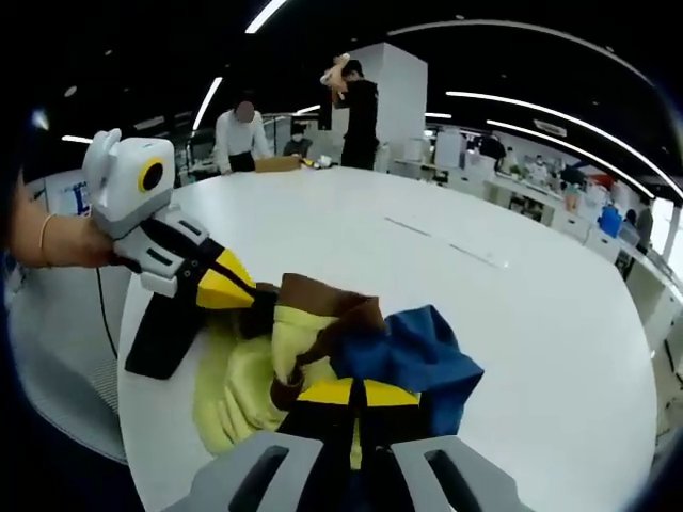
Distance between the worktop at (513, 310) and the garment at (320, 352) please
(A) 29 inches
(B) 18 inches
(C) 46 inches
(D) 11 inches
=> D
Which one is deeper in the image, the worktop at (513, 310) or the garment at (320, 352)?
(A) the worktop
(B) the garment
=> A
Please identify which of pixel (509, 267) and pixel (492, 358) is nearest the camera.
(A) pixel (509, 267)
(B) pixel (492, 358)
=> B
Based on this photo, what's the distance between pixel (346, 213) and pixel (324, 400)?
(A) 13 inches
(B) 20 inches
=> B
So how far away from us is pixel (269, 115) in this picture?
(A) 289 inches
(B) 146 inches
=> B
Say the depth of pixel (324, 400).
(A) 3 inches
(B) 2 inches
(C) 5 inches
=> A
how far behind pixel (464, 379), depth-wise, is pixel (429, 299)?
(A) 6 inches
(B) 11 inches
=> A
